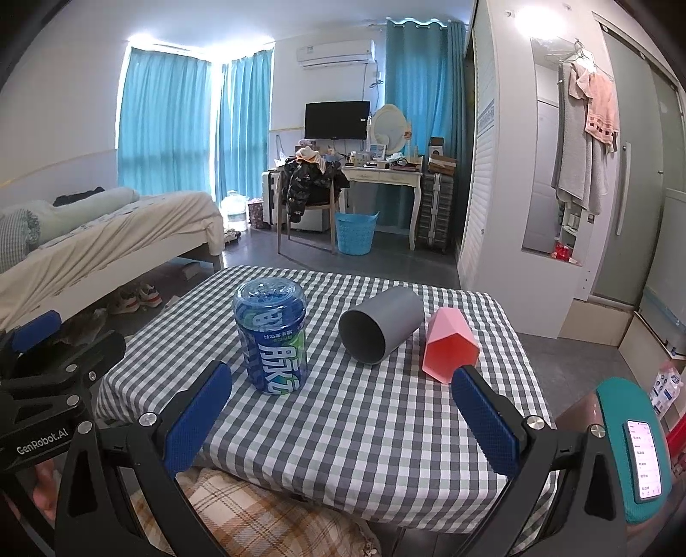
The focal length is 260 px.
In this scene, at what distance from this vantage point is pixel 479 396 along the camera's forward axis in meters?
0.080

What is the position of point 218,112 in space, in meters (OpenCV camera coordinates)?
(-1.822, -2.575, 2.924)

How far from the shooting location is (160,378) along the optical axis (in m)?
0.256

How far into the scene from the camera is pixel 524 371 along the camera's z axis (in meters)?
0.287

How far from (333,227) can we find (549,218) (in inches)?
62.30

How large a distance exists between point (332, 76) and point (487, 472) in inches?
131.09

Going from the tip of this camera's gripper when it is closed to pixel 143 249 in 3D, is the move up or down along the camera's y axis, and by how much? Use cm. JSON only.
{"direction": "up", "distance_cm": 24.8}

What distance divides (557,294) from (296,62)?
3479 millimetres

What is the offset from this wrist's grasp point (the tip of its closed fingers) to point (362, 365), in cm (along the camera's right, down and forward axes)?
(2.3, 5.8, 18.4)

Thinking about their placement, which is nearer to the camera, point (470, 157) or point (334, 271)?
point (334, 271)

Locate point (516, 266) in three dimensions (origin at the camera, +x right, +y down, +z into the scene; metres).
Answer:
(0.836, -0.104, 1.076)

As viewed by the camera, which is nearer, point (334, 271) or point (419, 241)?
point (334, 271)

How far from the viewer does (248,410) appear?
0.239 meters

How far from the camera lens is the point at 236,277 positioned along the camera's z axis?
516mm

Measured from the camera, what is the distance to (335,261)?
6.749ft

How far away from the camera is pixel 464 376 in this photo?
93 millimetres

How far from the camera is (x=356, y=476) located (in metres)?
0.181

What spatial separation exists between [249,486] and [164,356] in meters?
0.209

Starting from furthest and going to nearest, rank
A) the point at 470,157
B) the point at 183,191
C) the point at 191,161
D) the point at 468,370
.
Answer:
the point at 191,161, the point at 470,157, the point at 183,191, the point at 468,370

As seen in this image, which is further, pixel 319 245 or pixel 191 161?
pixel 191 161

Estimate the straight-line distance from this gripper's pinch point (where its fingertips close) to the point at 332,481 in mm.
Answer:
133

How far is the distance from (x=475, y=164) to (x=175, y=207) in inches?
80.16

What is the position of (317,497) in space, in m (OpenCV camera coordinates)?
(-0.022, 0.180, 0.174)

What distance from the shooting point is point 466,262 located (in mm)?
1575

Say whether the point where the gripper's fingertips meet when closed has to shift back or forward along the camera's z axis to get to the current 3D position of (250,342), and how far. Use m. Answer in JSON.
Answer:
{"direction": "forward", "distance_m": 0.106}

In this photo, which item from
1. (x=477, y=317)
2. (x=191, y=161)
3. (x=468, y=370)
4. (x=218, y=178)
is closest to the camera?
(x=468, y=370)

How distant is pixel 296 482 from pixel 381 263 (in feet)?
6.443
